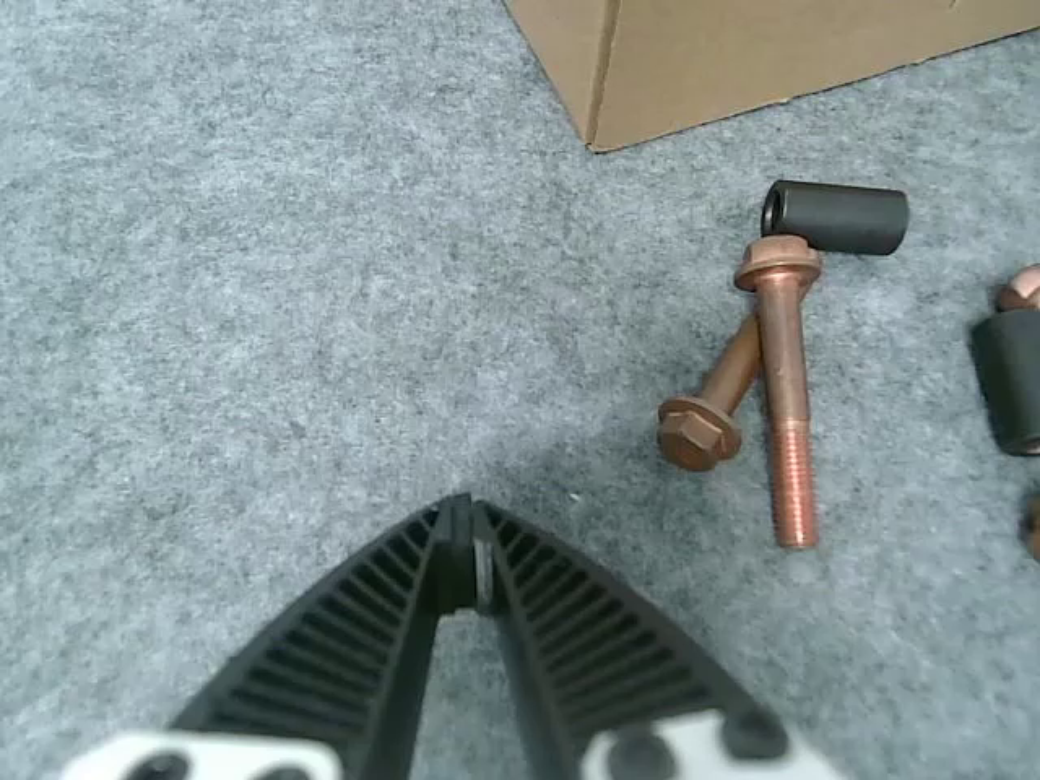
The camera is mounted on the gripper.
Q1. Could you tell me the width of the black sleeve at (836, 218)? Answer in a sentence.
A1. Measured across, the black sleeve at (836, 218) comes to 0.018 m.

Q2. How far is the black sleeve at (836, 218) away from the cardboard box at (732, 65)? Answer in a sentence.
A2. The segment joining the black sleeve at (836, 218) and the cardboard box at (732, 65) has a length of 0.050 m.

